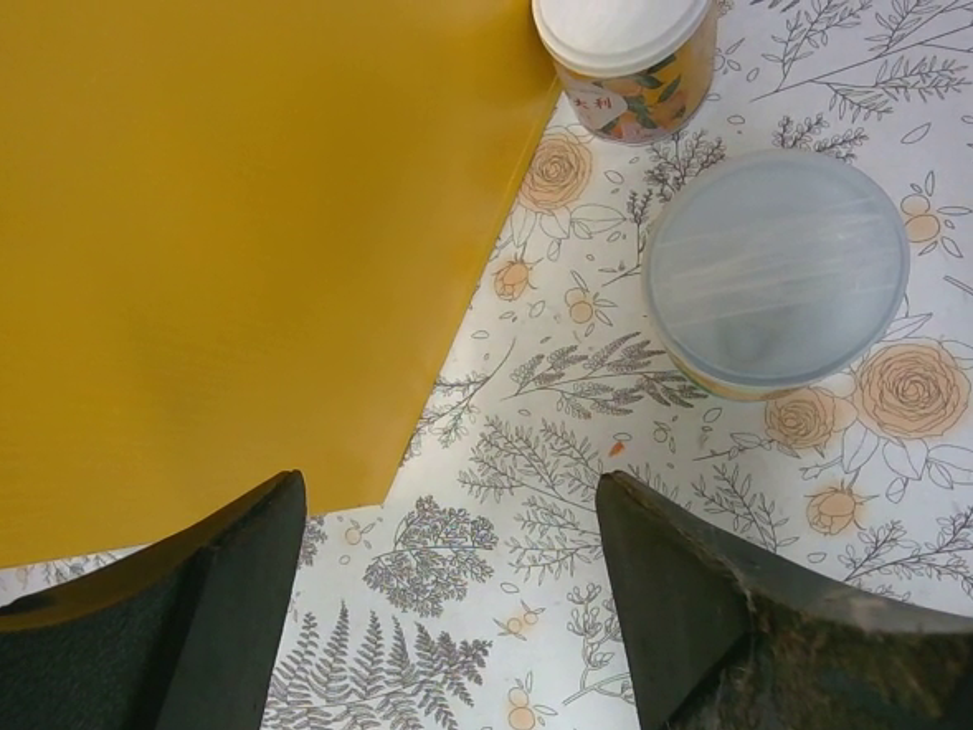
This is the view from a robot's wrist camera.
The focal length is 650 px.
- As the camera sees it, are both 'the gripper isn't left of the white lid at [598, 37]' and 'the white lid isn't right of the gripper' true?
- No.
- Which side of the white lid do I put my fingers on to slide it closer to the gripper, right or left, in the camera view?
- Right.
